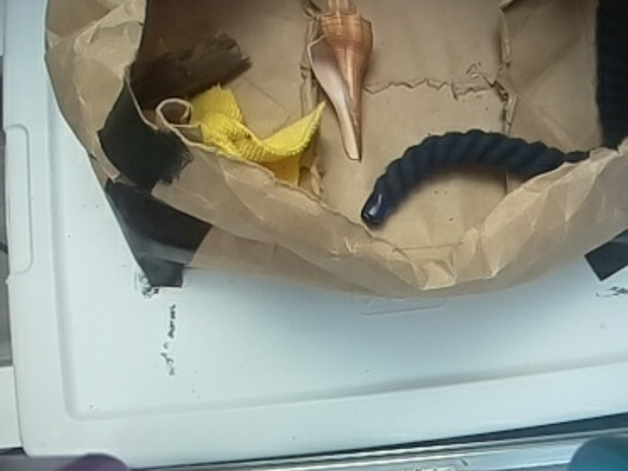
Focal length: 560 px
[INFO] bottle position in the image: no bottle visible
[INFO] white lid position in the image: (412, 355)
